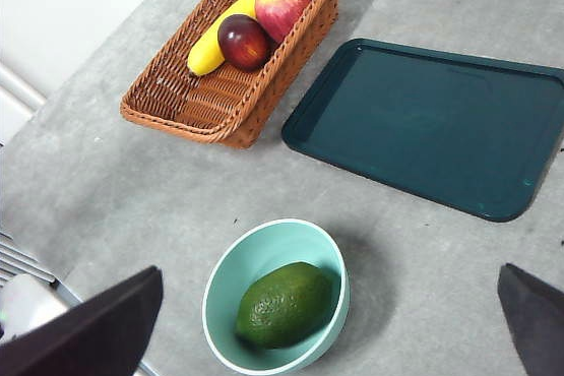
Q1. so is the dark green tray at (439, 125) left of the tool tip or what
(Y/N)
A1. N

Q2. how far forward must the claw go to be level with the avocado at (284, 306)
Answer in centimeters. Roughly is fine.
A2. 18 centimeters

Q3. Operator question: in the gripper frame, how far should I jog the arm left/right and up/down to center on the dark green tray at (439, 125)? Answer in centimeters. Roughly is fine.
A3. Right by 10 centimeters / down by 5 centimeters

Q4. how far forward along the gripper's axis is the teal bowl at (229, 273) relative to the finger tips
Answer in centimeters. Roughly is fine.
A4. 22 centimeters

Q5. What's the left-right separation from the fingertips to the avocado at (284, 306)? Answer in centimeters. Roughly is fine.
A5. Left by 3 centimeters

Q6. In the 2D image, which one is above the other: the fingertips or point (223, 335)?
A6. The fingertips

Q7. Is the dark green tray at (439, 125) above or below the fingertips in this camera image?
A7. Above

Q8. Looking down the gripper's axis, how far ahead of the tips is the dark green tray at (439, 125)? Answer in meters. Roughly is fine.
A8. 0.32 meters

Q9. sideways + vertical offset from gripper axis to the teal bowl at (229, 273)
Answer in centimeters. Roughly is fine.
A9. Left by 8 centimeters / down by 15 centimeters

